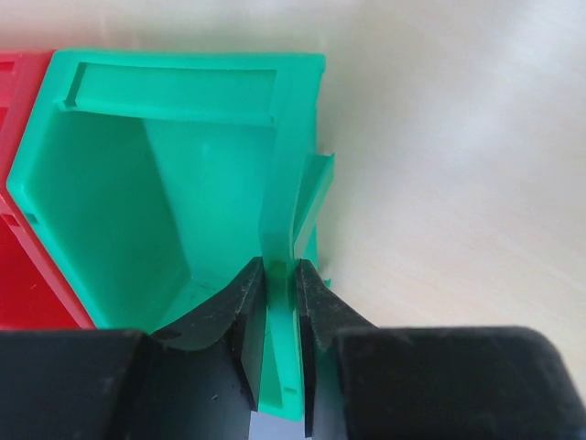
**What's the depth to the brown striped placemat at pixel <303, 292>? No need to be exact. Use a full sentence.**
I can't spot any brown striped placemat.

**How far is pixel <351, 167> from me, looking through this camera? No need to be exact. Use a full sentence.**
Measured from the camera, pixel <351, 167> is 0.19 m away.

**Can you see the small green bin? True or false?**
True

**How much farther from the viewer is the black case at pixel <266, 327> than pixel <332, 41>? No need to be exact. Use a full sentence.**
I'd need a view that shows the black case, and this one doesn't.

